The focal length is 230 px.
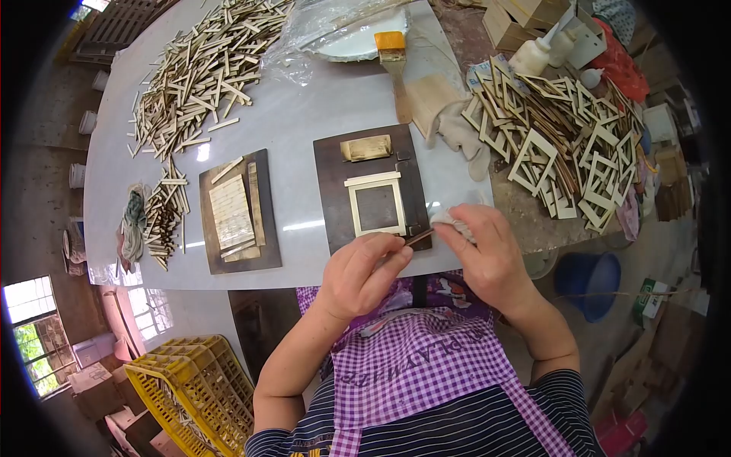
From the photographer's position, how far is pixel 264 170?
1.140 feet

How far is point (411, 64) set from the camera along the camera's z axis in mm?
314

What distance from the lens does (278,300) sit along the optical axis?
3.452ft

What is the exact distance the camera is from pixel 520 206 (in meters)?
0.321

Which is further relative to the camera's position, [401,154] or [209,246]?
[209,246]

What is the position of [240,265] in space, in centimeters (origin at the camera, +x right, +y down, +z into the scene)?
(-20.3, 5.4, 36.1)

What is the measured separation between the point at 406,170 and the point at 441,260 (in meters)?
0.143

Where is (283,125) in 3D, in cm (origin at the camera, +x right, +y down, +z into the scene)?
(-12.6, -18.0, 34.6)

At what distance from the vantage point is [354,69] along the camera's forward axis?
0.330 meters

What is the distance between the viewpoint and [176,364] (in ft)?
1.425

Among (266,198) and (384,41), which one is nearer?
(384,41)

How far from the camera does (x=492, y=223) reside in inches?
7.82

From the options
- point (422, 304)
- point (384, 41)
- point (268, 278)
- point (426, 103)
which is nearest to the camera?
point (384, 41)

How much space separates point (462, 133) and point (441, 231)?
0.160m

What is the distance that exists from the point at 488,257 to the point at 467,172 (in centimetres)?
16.4

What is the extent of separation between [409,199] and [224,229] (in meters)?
0.307

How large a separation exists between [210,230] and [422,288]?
408mm

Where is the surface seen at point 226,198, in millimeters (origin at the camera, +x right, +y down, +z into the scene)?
(-229, -62, 355)

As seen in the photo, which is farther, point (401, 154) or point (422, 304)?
point (422, 304)

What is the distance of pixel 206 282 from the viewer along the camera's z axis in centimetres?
37.9

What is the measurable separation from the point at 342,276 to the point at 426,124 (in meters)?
0.257

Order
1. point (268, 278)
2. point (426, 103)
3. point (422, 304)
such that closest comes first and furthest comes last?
1. point (426, 103)
2. point (268, 278)
3. point (422, 304)

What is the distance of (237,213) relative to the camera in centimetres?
35.3
